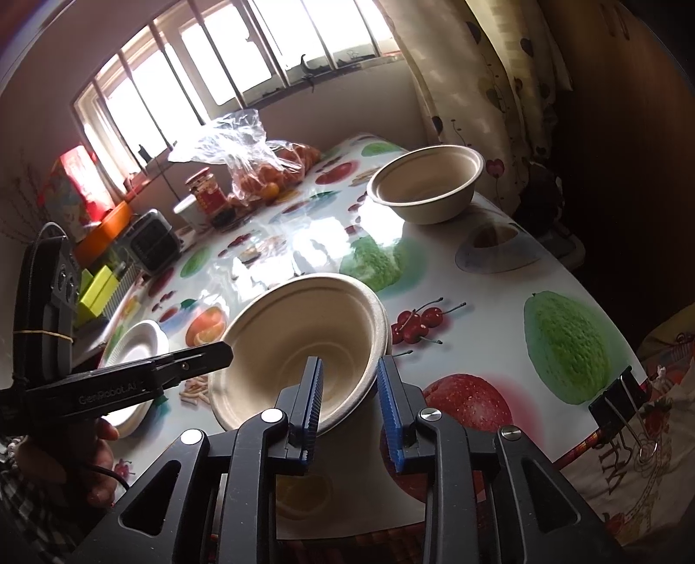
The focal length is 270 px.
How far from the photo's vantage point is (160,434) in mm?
208

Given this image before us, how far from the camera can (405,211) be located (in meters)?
0.24

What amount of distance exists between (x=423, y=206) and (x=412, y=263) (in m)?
0.06

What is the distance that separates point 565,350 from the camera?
134mm

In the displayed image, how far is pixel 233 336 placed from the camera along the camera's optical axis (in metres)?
0.20

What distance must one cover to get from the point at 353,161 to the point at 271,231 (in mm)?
230

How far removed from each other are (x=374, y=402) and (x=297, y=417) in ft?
0.35

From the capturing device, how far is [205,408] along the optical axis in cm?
21.6

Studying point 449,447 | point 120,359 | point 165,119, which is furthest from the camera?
point 165,119

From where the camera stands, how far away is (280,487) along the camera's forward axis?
145 mm

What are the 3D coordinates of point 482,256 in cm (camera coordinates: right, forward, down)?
(12.0, 21.3, -3.4)

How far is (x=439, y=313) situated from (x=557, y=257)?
0.61m

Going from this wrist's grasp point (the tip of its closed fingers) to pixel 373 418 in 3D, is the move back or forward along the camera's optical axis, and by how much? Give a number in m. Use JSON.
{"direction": "forward", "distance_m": 0.035}

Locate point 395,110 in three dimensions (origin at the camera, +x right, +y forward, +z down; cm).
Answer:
(13.9, 63.1, -53.4)

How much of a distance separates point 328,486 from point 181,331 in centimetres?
28.9

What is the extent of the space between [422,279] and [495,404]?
124mm

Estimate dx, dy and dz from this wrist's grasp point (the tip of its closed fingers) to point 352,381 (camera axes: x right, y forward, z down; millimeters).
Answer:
(3, 50, 23)

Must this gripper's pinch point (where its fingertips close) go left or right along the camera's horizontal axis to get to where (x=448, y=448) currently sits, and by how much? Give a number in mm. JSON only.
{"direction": "right", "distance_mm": 26}

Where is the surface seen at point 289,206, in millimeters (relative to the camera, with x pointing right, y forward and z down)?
(-104, 459, -161)

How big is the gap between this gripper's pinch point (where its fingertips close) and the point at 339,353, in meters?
0.07

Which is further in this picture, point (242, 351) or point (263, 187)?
point (263, 187)

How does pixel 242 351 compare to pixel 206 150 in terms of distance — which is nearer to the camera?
pixel 242 351

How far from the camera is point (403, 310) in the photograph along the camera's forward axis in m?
0.21

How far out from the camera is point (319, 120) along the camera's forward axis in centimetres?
63.1

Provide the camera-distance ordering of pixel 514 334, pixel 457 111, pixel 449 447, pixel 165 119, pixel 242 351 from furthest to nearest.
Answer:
pixel 165 119 > pixel 457 111 > pixel 242 351 > pixel 514 334 > pixel 449 447

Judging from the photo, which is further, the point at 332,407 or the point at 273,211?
the point at 273,211

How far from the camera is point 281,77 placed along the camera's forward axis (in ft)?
1.80
